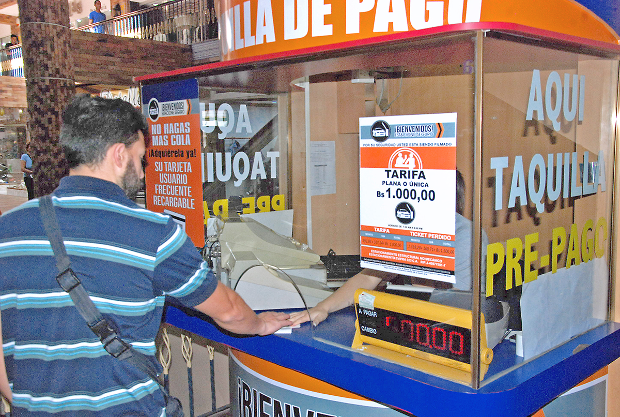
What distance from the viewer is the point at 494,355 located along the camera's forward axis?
1684 millimetres

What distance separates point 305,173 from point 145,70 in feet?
21.7

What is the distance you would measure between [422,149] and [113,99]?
963mm

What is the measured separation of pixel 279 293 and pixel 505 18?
140cm

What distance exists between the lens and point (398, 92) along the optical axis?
123 inches

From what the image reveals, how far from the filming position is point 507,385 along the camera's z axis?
1.45 m

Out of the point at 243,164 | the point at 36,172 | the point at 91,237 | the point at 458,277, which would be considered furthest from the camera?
the point at 36,172

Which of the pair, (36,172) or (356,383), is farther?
(36,172)

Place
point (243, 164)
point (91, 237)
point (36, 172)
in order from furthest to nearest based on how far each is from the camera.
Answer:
point (36, 172) > point (243, 164) > point (91, 237)

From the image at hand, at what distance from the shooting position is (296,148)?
3.45 m

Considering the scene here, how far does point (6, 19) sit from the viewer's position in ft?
62.4

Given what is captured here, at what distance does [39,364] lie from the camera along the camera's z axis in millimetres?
1350

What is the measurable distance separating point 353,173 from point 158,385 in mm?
2406

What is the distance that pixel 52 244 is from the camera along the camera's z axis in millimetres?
1299

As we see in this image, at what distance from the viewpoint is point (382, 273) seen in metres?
2.12

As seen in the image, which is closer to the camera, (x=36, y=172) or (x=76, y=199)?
(x=76, y=199)

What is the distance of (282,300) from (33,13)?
4.59m

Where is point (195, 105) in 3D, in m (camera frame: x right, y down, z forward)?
(-0.60, -0.54, 2.64)

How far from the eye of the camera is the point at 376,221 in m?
1.79

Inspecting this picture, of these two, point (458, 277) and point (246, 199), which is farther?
point (246, 199)

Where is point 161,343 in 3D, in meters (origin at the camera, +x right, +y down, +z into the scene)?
(-1.11, 1.01, 3.81)

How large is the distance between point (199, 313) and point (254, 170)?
116 cm

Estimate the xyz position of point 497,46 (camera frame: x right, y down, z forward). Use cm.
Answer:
(55, -47, 149)
